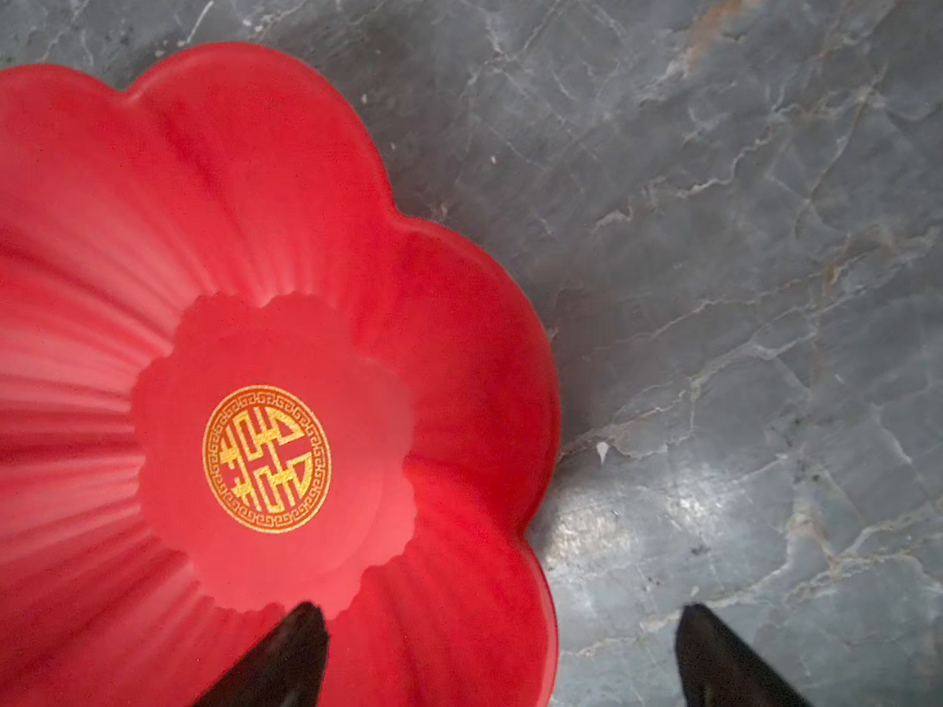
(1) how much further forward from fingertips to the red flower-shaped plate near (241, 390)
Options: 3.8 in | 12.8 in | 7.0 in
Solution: 3.8 in
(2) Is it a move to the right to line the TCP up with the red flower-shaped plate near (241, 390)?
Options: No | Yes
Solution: No
